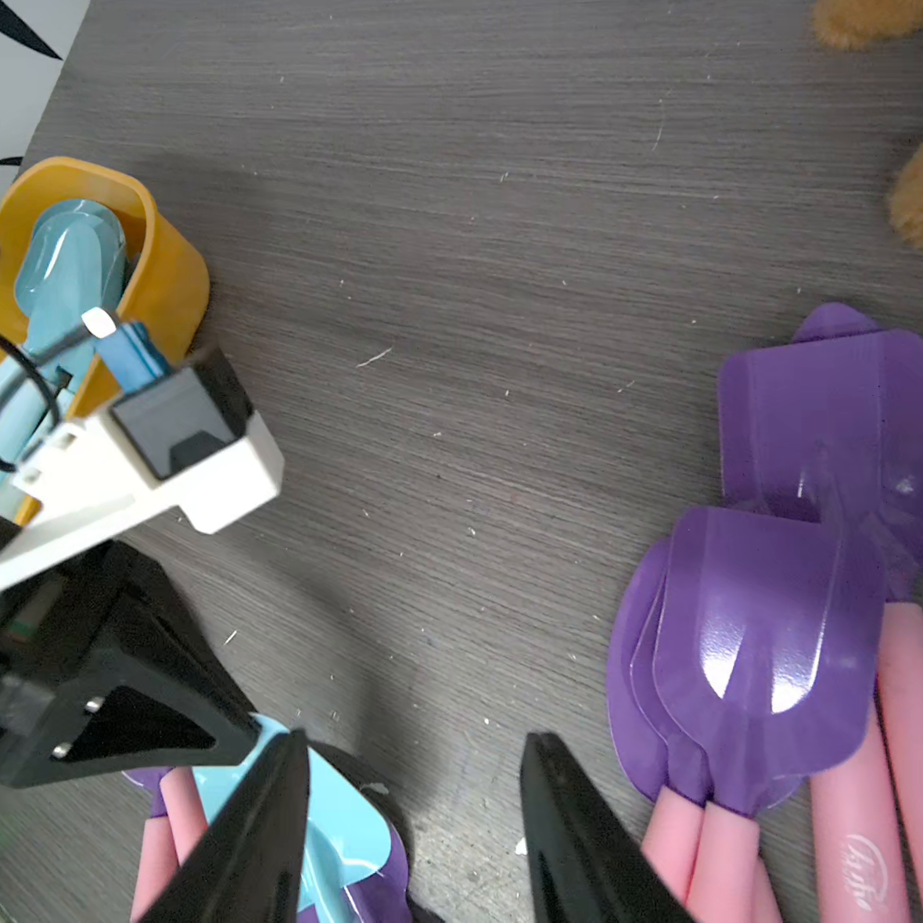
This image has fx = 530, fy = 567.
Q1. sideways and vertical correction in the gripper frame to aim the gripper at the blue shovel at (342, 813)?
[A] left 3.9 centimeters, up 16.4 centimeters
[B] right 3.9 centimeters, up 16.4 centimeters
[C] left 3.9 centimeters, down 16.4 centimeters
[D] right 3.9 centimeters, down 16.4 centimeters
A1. C

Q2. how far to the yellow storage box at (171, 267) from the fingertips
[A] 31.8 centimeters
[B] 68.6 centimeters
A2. A

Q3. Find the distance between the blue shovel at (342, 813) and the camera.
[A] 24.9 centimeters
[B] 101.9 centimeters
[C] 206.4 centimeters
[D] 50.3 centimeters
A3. A

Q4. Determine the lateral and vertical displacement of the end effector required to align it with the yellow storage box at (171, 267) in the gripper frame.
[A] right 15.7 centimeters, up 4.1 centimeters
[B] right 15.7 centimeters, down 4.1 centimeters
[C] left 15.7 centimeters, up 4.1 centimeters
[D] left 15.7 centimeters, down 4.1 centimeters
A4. C

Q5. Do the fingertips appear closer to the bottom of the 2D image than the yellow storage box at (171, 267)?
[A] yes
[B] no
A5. A

